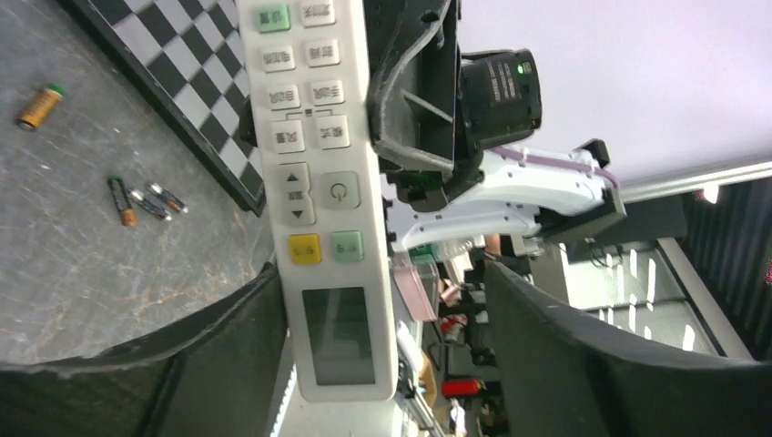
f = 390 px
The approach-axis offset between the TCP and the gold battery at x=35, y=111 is 0.159 metres.
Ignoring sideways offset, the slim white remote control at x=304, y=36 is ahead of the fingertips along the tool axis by 0.034 metres.
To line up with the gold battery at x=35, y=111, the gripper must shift left.
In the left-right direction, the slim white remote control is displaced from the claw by 0.023 metres to the left.
